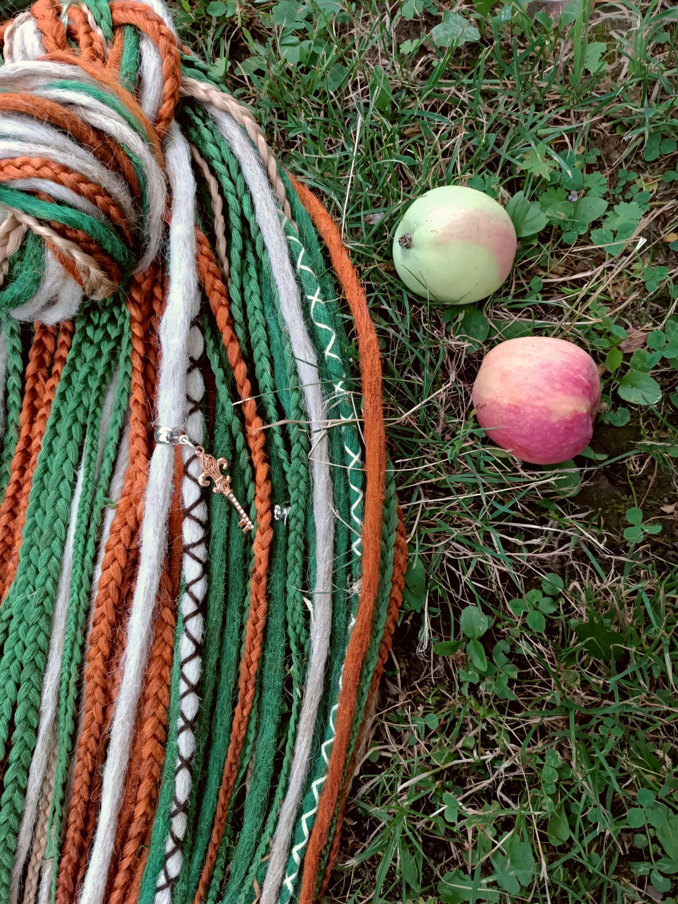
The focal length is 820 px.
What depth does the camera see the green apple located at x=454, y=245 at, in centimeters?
It's 41.0 cm away.
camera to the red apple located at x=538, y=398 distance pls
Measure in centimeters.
The red apple located at x=538, y=398 sits about 40.8 cm away.
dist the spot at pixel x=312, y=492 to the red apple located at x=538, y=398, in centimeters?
Close to 12.3 cm.
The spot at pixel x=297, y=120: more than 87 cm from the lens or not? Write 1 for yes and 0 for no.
0
